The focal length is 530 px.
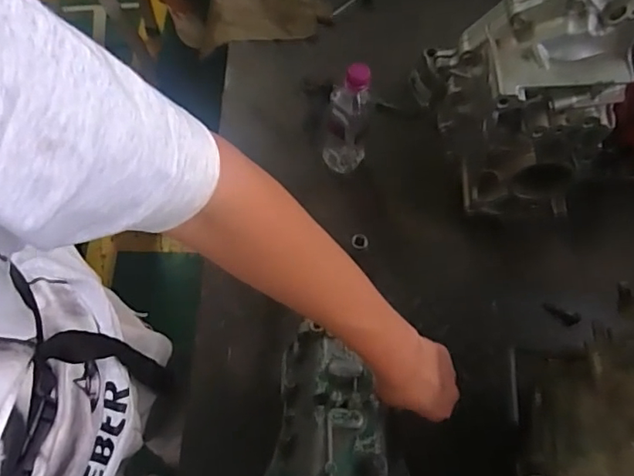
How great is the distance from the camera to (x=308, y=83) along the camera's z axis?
0.934 metres

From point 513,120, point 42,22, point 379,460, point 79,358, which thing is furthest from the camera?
point 513,120

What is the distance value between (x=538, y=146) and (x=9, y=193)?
0.612 m

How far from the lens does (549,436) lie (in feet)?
1.593

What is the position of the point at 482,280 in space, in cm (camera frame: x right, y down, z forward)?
(25.6, 6.5, 82.1)

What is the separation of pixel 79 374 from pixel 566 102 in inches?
22.62

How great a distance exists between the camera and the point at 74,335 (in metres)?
0.426

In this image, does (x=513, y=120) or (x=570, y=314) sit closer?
(x=513, y=120)

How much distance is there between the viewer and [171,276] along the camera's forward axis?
163.3 cm

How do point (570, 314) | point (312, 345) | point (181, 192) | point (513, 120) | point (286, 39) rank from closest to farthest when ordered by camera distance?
point (181, 192)
point (312, 345)
point (513, 120)
point (570, 314)
point (286, 39)

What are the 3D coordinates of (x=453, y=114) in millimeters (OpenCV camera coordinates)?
(191, -172, 740)

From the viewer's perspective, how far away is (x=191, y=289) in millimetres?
1639

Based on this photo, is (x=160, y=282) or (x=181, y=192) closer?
(x=181, y=192)

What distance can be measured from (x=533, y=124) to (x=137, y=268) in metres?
1.296

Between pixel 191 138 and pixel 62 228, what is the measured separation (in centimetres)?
7.7

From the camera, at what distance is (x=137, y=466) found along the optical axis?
113.4 centimetres

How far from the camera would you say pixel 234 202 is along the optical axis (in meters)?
0.308

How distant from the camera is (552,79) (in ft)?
1.920

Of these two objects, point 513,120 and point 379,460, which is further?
point 513,120

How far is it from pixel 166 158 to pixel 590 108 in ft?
1.743

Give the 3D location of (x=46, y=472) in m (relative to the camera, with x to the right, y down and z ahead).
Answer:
(-0.206, 0.179, 0.402)

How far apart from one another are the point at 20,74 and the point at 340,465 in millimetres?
411

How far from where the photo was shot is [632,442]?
444 mm
